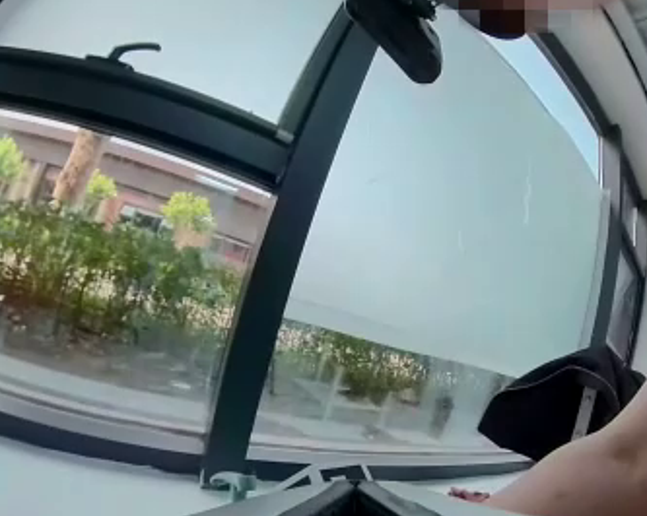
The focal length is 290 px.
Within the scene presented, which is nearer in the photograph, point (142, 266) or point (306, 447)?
point (142, 266)

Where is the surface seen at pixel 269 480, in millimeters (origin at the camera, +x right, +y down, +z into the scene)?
(-127, 459, 495)

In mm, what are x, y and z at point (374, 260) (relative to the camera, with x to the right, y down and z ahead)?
(124, 5, 721)

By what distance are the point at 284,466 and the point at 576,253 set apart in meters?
1.559

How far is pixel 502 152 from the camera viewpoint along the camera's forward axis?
0.958 m

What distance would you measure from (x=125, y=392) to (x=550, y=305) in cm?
150.1

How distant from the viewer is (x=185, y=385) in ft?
1.780

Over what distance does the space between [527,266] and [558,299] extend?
326 millimetres

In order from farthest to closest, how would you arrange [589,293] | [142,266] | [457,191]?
[589,293] → [457,191] → [142,266]

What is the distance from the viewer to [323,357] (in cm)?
65.6

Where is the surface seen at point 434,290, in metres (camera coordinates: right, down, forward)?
(0.311, 0.082, 0.787)

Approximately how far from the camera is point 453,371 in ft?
2.655

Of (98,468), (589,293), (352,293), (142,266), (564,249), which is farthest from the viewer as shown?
(589,293)

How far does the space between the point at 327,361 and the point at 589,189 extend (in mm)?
1708

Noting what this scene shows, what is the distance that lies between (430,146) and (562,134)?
974 millimetres

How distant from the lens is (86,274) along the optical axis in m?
0.506

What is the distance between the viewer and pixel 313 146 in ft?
1.919

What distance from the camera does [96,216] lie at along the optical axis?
525 mm

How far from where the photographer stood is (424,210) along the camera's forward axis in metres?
0.793

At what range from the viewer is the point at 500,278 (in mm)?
906

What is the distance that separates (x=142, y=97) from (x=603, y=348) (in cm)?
93.6

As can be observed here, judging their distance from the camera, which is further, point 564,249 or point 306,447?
point 564,249

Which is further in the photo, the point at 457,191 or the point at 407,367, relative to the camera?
the point at 457,191
